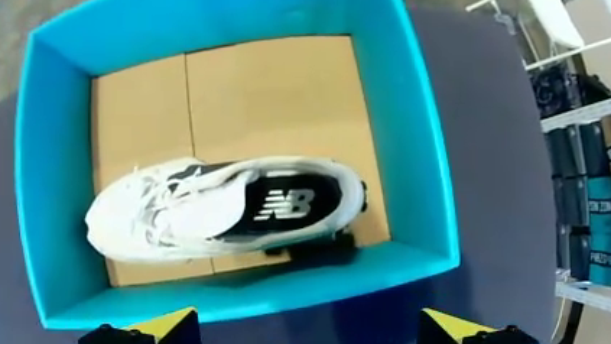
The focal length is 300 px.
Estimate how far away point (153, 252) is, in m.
0.248
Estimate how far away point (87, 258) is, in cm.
27.9
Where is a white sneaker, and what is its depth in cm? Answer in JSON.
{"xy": [226, 205], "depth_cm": 22.0}
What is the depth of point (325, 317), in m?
0.348
